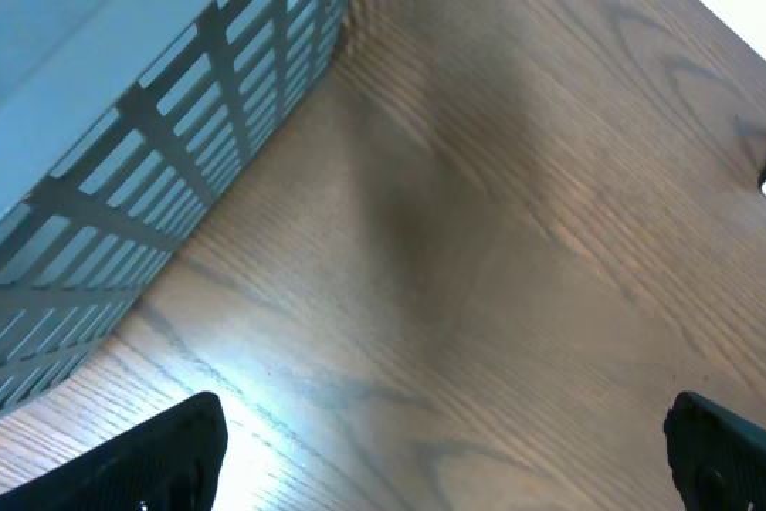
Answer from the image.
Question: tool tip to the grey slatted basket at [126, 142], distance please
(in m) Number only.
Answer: 0.154

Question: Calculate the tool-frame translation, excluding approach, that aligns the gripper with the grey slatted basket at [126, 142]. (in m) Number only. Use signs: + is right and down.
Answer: -0.115, -0.036

